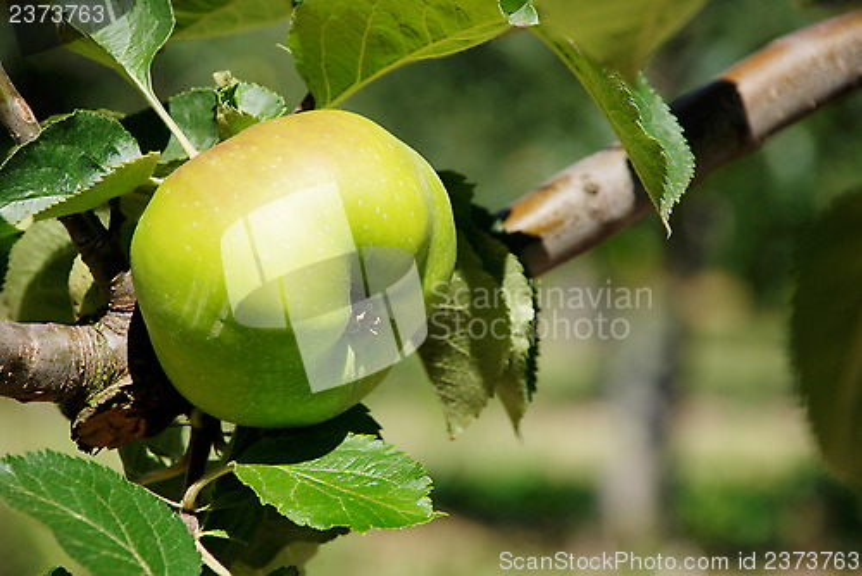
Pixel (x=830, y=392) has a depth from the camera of 449 millimetres.
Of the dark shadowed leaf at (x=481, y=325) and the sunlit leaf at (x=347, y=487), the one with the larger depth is the dark shadowed leaf.
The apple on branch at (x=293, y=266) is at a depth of 294 millimetres.
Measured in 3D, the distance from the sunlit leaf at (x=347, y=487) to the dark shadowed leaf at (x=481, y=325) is 83 millimetres.
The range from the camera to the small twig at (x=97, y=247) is 321 millimetres.
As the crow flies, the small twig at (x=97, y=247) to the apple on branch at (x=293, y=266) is 57 millimetres.
